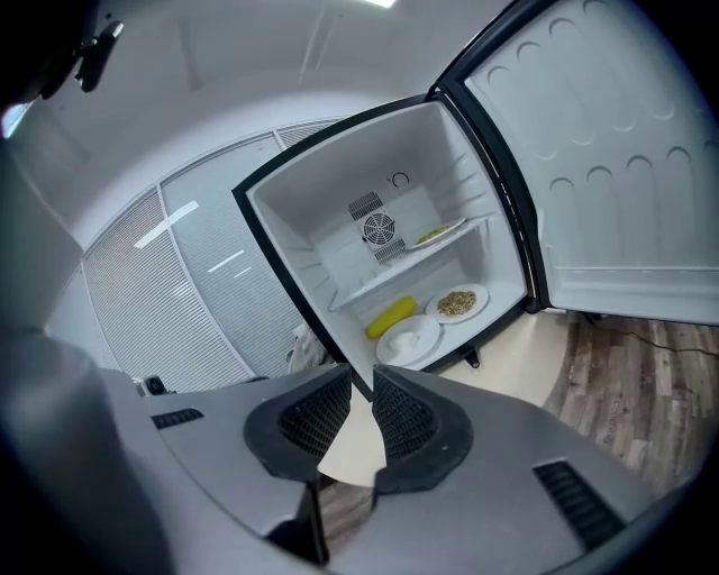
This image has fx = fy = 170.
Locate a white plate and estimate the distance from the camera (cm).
408,338, 34.3 centimetres
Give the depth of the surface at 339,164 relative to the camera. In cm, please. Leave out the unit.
28.2
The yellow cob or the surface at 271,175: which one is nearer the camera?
surface at 271,175
